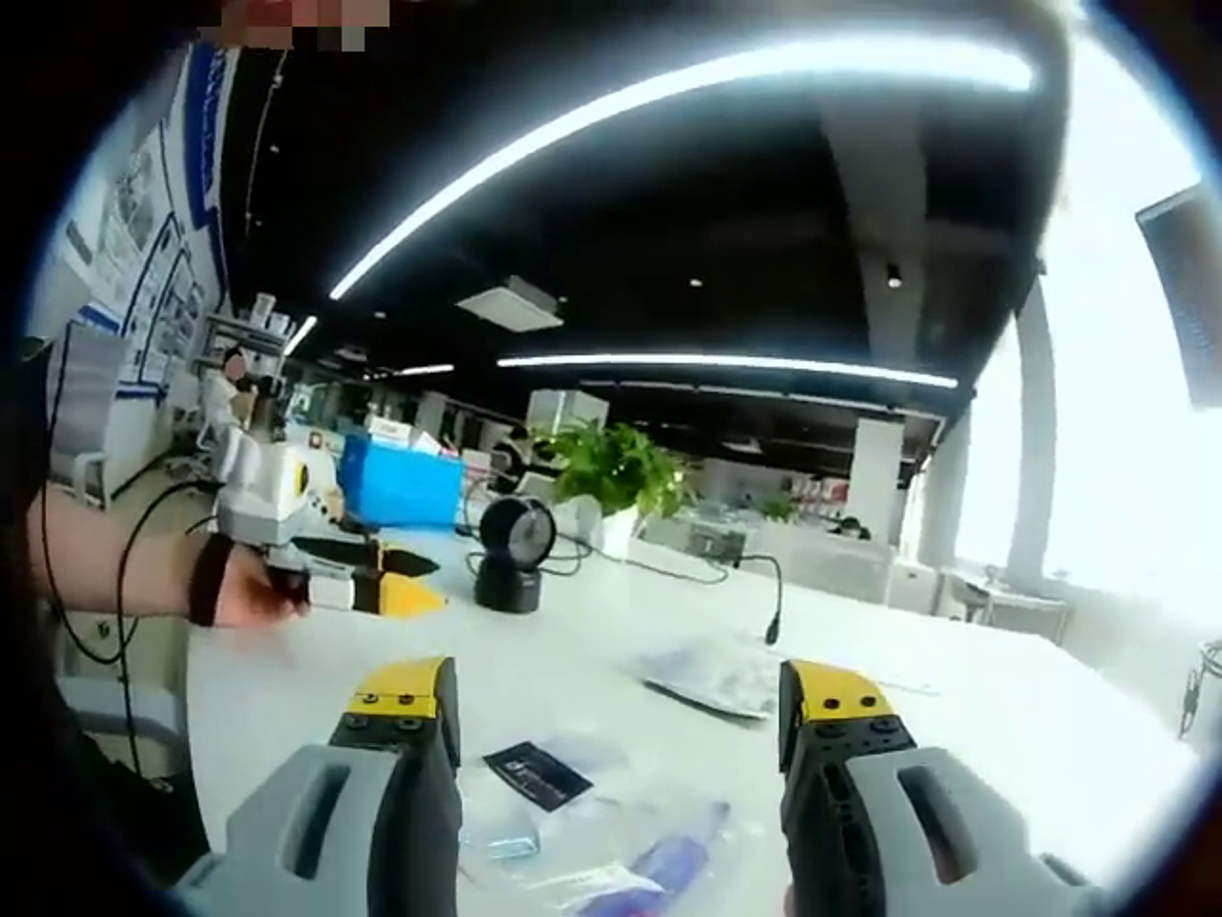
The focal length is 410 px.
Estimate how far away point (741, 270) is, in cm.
287.0
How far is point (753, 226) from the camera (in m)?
2.357
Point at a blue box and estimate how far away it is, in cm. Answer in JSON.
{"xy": [396, 486], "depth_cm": 63.2}
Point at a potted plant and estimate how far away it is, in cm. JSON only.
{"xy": [617, 467], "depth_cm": 92.9}
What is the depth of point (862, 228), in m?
1.964
